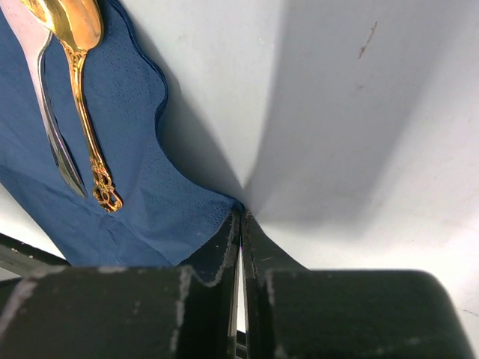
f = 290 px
The gripper's remaining advance to be level with the spoon at (x=78, y=90) is 26 mm.
The lateral offset of the spoon at (x=78, y=90) from the gripper fingertips is 68 mm to the left.
